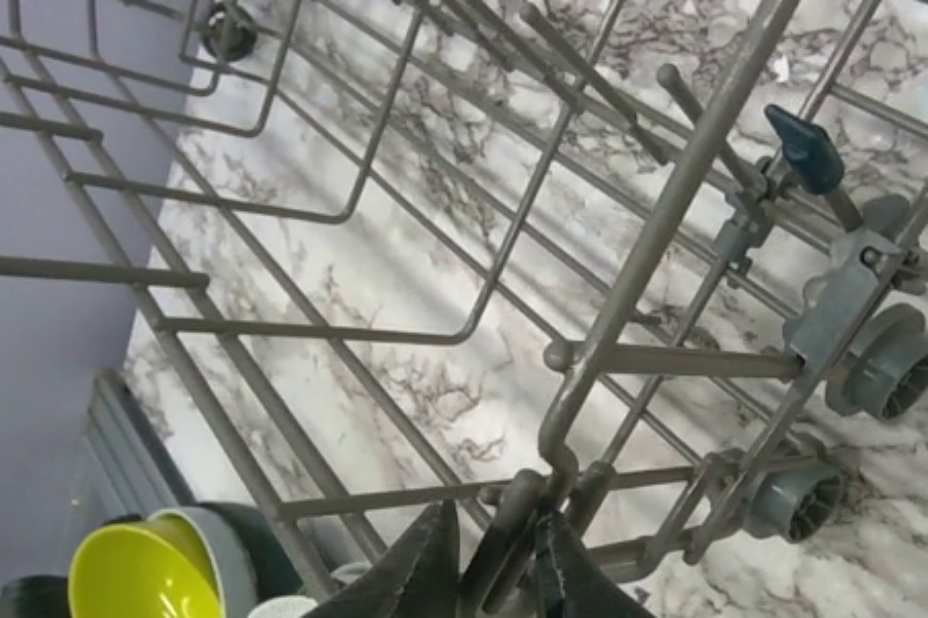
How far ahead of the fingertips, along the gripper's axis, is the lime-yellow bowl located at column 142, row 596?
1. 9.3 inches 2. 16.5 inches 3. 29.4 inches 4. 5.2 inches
4
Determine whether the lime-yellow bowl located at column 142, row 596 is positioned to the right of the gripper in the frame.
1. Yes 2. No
2
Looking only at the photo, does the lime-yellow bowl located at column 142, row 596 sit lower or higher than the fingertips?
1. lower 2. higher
1
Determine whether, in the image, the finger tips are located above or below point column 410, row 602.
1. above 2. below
1
